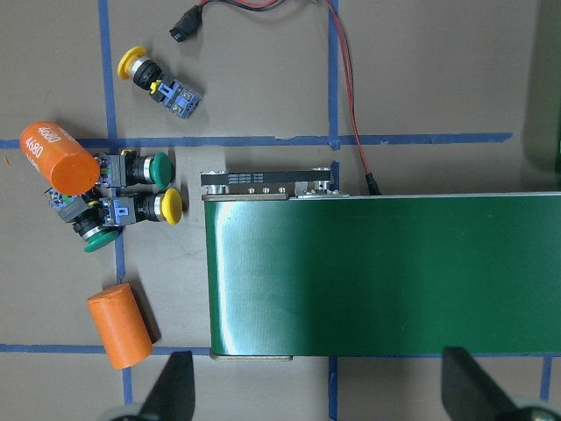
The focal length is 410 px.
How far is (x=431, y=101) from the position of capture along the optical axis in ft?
1.379

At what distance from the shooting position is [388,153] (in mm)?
429

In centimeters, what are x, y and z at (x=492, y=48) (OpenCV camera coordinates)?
(21.2, -16.6, 41.1)

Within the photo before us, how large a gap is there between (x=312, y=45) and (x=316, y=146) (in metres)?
0.103

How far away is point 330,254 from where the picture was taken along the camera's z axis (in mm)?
369

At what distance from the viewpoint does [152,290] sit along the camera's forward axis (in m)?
0.465

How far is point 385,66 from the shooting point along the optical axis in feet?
1.371

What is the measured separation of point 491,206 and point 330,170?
0.484 feet

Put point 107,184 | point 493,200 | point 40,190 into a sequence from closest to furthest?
point 493,200, point 107,184, point 40,190

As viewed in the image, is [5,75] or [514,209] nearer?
[514,209]

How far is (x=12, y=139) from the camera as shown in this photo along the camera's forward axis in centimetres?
44.9

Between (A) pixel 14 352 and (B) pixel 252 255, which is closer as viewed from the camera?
(B) pixel 252 255

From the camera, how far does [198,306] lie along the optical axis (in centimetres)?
46.4

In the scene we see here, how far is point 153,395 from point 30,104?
43.8 cm

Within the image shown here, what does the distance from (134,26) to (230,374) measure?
0.397 m

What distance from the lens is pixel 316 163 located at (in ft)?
1.425

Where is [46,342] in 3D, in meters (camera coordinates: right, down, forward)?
(-0.279, 0.154, 0.477)

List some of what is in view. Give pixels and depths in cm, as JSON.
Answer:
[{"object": "green button", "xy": [159, 169], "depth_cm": 41.5}, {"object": "lone yellow button", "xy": [141, 64], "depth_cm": 40.0}]
